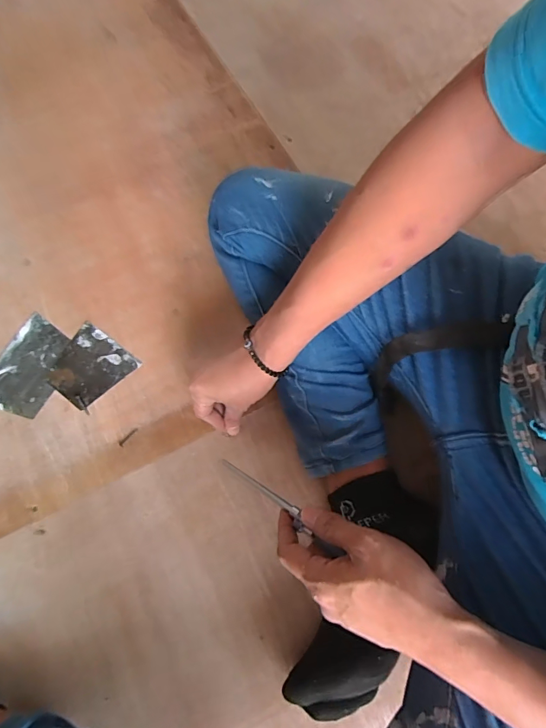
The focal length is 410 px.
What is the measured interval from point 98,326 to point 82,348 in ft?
0.125

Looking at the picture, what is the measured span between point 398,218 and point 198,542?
397 mm

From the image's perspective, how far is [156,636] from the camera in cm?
43.1

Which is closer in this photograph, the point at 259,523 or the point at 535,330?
the point at 535,330

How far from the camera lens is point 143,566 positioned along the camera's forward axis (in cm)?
46.1

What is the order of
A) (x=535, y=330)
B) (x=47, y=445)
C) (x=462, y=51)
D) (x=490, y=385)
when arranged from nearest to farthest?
(x=535, y=330), (x=490, y=385), (x=47, y=445), (x=462, y=51)

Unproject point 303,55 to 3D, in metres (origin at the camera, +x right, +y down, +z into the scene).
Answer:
(0.056, -0.554, 0.788)

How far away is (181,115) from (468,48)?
1.858 feet

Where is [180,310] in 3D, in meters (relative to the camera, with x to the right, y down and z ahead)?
(-0.131, -0.073, 0.591)

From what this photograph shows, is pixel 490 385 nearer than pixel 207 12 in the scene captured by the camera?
Yes

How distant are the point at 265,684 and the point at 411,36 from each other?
1.019m

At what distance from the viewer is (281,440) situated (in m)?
0.523

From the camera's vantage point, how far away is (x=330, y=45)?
78.5 cm

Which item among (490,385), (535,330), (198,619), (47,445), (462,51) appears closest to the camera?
(535,330)

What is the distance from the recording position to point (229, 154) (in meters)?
0.704

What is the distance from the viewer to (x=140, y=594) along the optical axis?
17.68 inches

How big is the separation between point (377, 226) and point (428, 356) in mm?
135

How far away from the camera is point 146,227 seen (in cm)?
64.6

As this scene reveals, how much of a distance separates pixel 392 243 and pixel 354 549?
0.233 meters

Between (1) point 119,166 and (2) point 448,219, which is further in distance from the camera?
(1) point 119,166

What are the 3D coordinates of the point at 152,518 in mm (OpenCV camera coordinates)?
(-144, 185, 483)

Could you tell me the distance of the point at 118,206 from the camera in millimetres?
662

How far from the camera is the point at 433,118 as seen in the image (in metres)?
0.287
